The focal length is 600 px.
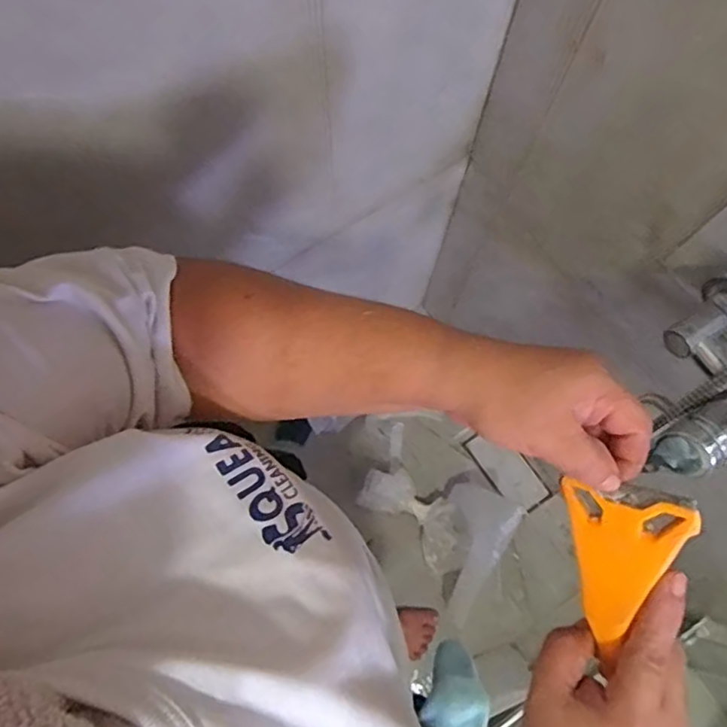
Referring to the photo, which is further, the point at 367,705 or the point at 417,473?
the point at 417,473

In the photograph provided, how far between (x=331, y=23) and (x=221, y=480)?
0.357m

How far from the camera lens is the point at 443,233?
3.074 feet

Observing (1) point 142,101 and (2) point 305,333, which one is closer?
(2) point 305,333

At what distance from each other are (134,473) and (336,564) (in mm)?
109

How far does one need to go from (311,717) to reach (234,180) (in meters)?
0.452

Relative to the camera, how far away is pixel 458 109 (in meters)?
0.661

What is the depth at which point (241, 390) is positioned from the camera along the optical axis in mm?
320

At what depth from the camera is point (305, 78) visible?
1.566 feet

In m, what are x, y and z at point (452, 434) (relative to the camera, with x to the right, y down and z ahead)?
(0.186, 0.149, 1.260)

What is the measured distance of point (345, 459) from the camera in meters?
1.246

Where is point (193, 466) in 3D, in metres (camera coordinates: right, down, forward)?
(-0.073, 0.045, 0.260)

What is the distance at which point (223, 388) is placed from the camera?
0.320 m

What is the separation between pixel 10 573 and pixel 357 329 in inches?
6.92

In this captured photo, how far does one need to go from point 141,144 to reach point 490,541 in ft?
2.793

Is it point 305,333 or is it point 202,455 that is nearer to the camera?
point 202,455

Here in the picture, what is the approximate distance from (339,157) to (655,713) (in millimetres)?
526

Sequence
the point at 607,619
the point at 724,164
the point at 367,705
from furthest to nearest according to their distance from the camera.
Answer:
the point at 724,164 → the point at 607,619 → the point at 367,705

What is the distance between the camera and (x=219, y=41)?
0.397 m

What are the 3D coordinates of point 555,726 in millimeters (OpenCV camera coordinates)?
(90, 170, 281)

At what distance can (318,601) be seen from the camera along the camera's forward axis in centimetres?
26.9

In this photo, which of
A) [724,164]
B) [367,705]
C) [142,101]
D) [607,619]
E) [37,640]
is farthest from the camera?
[724,164]

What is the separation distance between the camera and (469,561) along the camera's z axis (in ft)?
3.498
